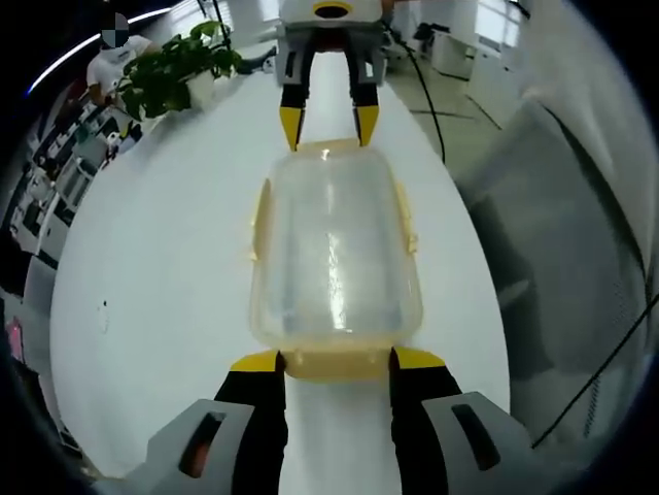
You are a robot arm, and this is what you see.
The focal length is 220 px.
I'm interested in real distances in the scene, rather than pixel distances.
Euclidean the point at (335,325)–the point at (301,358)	66 millimeters
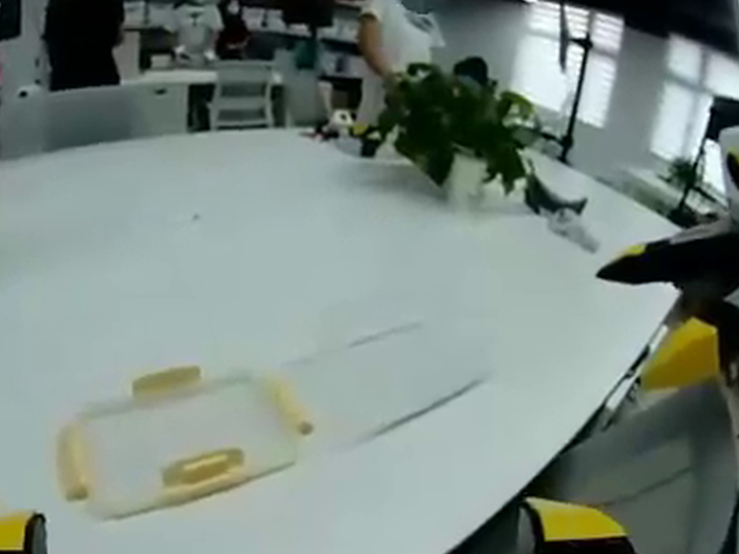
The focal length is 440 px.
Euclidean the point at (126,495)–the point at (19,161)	999 millimeters
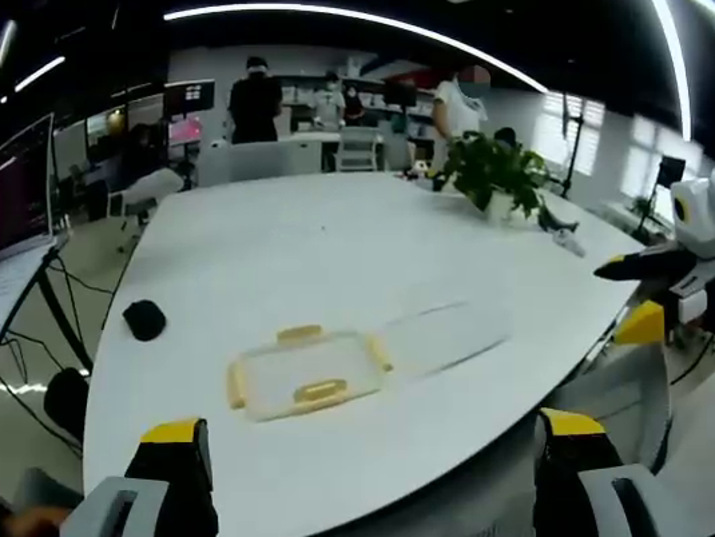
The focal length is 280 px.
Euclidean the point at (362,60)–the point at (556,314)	5718 millimeters
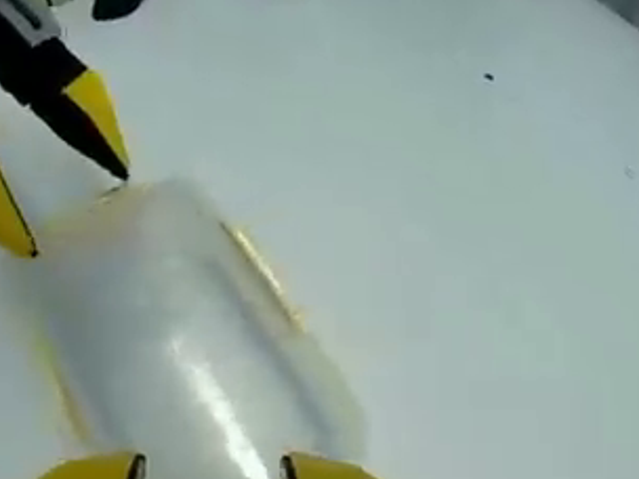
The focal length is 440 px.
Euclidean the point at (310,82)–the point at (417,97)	103 millimeters
